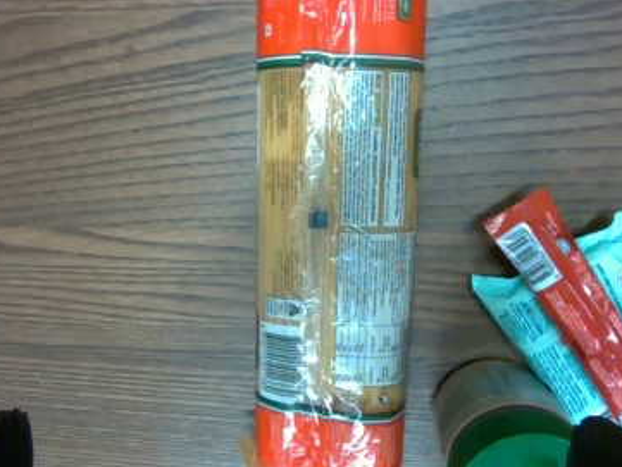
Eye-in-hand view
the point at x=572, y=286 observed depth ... 267 mm
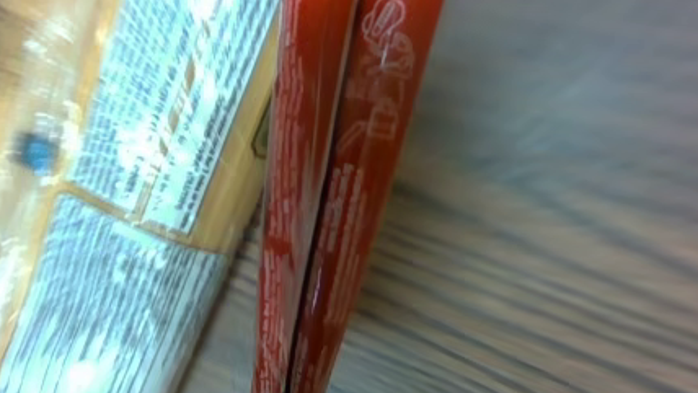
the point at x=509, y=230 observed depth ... 141 mm
